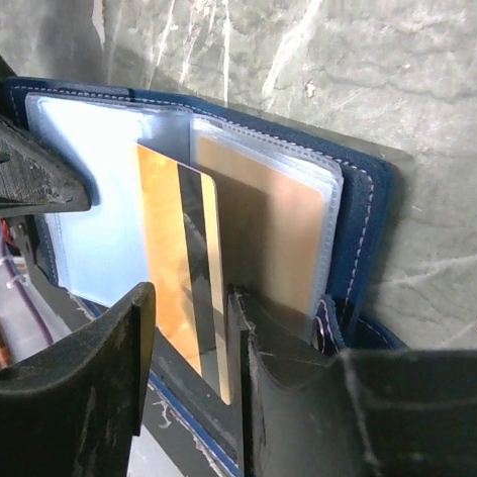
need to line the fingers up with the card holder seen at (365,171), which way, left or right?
right

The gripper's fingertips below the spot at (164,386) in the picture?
no

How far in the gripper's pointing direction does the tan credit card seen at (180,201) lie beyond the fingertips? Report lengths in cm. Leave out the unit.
2

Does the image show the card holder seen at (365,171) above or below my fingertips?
above

